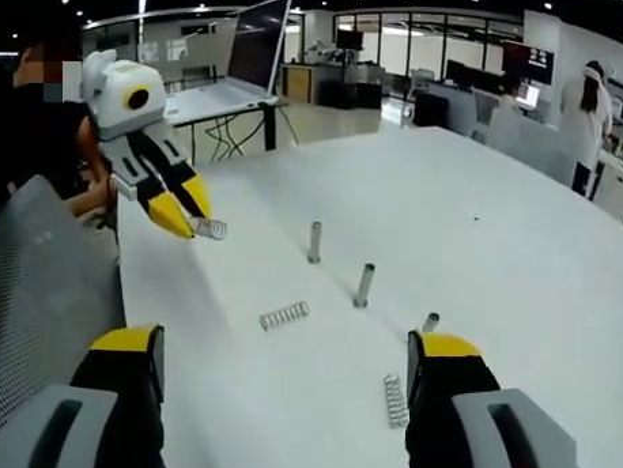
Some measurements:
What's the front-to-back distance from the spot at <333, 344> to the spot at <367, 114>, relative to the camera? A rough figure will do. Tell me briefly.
Around 4.28 metres, I think.

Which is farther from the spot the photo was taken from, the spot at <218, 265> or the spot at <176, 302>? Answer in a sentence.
The spot at <218, 265> is farther.

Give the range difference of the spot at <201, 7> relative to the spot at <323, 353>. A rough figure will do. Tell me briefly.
By about 4.16 metres.

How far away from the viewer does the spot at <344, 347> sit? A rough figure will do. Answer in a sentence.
The depth is 0.28 metres.

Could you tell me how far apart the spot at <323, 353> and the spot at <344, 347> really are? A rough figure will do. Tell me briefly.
Looks like 0.02 metres.

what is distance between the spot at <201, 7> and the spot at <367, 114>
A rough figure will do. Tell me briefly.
Around 4.30 metres.

